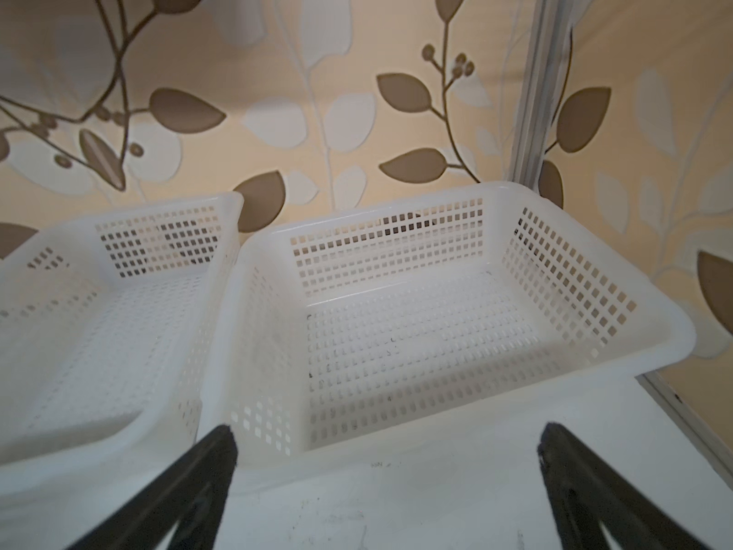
The distance from the fingertips to the basket at (x=406, y=316) is 286 mm.
